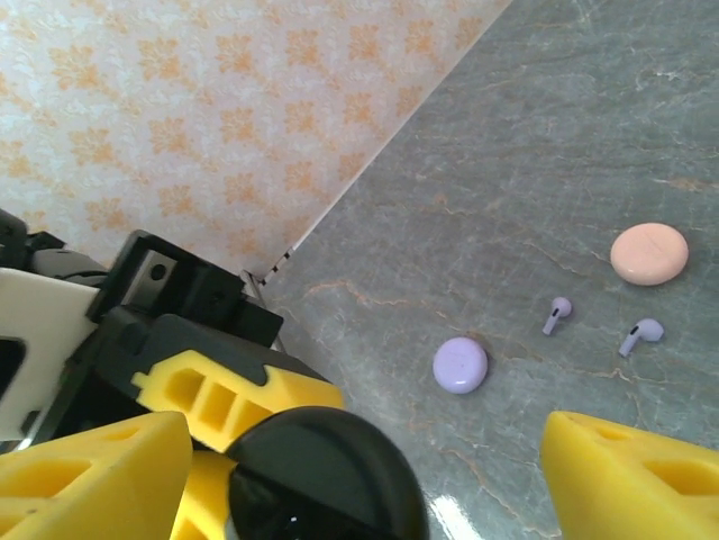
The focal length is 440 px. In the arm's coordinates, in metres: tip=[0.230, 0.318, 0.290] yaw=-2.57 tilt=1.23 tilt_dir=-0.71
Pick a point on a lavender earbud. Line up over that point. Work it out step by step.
Lavender earbud: at (647, 329)
Spot straight below the gripper: (365, 431)
Offset right in the picture ~ 0.050 m
Offset up in the picture ~ 0.125 m
Picture right, in the arm's axes = (cos(yaw), sin(yaw)) = (cos(-2.57), sin(-2.57)) = (-0.841, -0.541)
Picture up, in the arm's axes = (-sin(yaw), cos(yaw)) = (0.541, -0.841)
Move = offset right * picture right + offset up * picture up = 0.050 * (-0.841, -0.541) + 0.125 * (0.541, -0.841) = (0.026, -0.132) m
Goal = tip + move = (0.230, 0.318) + (0.026, -0.132) = (0.256, 0.186) m
Distance to move = sqrt(0.026**2 + (-0.132)**2) = 0.135 m
Lined up to begin with (within 0.02 m)? 0.135 >= 0.02, so no
